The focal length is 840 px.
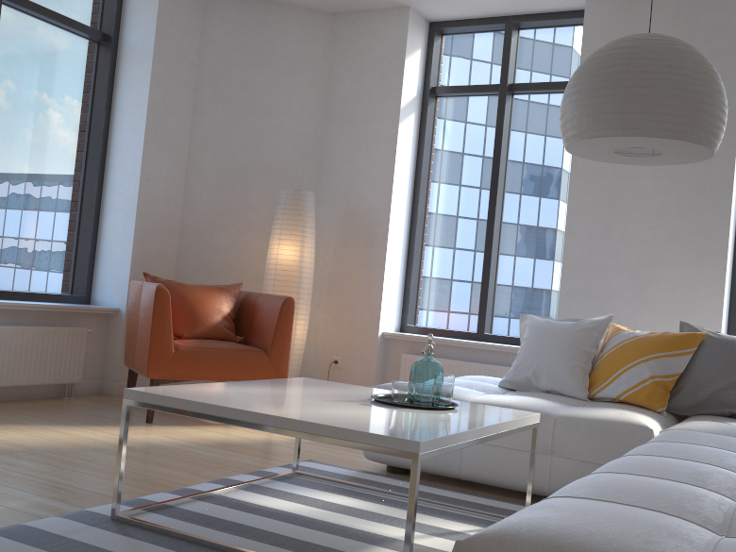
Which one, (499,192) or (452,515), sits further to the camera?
(499,192)

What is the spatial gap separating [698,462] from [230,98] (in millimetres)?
4645

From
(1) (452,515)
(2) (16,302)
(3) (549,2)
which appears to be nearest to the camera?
(1) (452,515)

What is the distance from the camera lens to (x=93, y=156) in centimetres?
590

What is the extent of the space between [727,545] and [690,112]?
1.73 m

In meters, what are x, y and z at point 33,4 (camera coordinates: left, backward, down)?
(2.14, -5.38, -1.74)

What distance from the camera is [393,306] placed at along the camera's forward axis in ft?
20.5

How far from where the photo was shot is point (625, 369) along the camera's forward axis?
402 centimetres

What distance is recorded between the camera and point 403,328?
250 inches

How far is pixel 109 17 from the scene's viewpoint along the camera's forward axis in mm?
5925

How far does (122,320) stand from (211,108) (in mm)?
1690

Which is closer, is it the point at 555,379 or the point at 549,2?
the point at 555,379

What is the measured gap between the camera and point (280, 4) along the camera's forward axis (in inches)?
250

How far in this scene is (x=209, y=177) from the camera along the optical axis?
6194mm

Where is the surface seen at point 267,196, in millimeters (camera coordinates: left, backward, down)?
(757, -6314, -597)

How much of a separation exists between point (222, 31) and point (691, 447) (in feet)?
15.5

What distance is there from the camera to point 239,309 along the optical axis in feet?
18.4

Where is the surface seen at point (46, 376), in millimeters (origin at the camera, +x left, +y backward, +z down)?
(1999, -5234, 623)

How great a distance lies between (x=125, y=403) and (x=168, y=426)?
204 cm

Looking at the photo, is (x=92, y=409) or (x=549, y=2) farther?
(x=549, y=2)

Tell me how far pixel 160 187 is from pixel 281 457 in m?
2.56

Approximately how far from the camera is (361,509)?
3.22 metres

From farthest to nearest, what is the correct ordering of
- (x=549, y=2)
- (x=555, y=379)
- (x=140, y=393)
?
(x=549, y=2), (x=555, y=379), (x=140, y=393)
